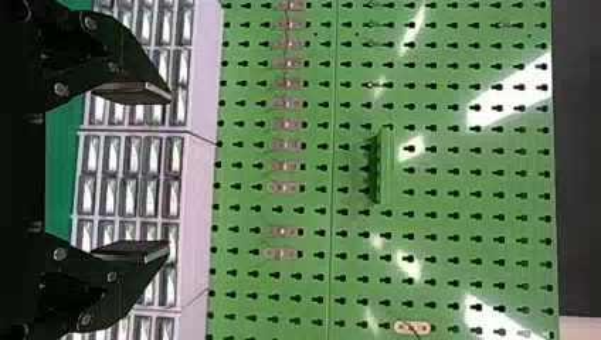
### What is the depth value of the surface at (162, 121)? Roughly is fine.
0.58 meters from the camera.

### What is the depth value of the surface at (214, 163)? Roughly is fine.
0.72 meters from the camera.

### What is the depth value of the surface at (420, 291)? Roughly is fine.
0.67 meters from the camera.

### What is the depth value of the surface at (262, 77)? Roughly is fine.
0.73 meters from the camera.

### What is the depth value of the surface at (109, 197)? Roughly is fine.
0.57 meters from the camera.

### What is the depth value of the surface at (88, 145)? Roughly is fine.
0.58 meters from the camera.

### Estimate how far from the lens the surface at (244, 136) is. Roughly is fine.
Estimated at 0.72 meters.

